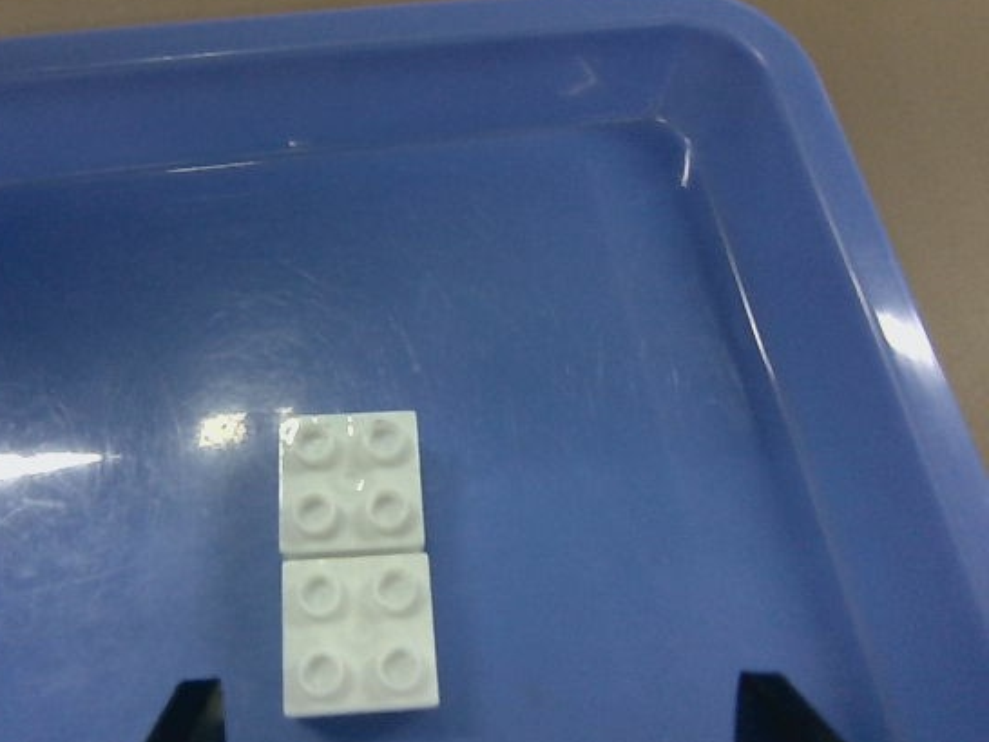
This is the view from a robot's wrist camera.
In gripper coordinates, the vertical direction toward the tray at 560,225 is up.
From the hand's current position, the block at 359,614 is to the left.
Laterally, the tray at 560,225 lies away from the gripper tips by 30 mm right.
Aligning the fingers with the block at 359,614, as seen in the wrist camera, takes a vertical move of 10 mm up.
